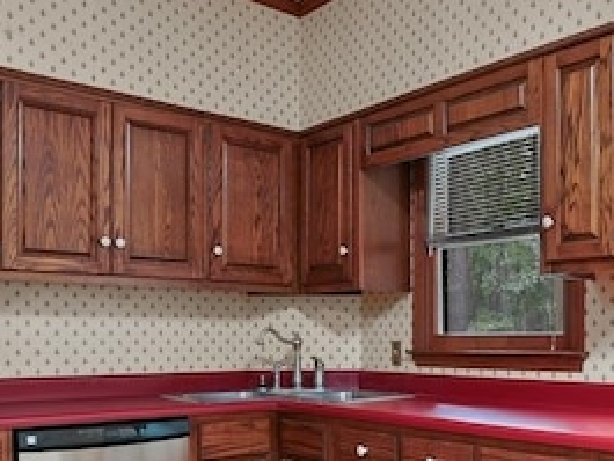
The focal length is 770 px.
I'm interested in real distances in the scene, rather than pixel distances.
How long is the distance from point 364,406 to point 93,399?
1.30m

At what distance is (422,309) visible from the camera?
11.9 feet

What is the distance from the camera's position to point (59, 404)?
3.39 meters

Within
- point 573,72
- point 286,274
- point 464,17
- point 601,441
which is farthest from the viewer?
point 286,274

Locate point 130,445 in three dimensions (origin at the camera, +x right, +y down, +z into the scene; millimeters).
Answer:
(-640, 814, 3030)

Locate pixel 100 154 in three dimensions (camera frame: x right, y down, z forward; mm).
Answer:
(-834, -312, 3477)

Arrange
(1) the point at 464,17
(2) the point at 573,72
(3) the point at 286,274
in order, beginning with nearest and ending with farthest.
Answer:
(2) the point at 573,72
(1) the point at 464,17
(3) the point at 286,274

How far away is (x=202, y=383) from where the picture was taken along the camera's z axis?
13.0ft

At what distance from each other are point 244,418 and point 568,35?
6.58ft

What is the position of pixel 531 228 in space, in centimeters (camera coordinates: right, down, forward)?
(89, -1, 294)

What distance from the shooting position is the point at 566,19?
8.71ft

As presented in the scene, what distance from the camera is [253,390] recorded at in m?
4.04

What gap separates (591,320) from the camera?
2774 millimetres

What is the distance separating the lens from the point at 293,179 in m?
4.02

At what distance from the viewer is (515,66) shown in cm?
282

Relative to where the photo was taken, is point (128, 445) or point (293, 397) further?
point (293, 397)

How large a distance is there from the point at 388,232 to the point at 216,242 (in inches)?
31.3

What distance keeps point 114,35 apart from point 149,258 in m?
0.99

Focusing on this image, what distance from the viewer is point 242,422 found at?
130 inches

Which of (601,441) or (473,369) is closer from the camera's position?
(601,441)

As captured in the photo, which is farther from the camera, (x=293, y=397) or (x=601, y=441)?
(x=293, y=397)

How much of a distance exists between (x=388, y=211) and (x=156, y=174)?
1.05m

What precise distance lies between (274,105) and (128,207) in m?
0.99
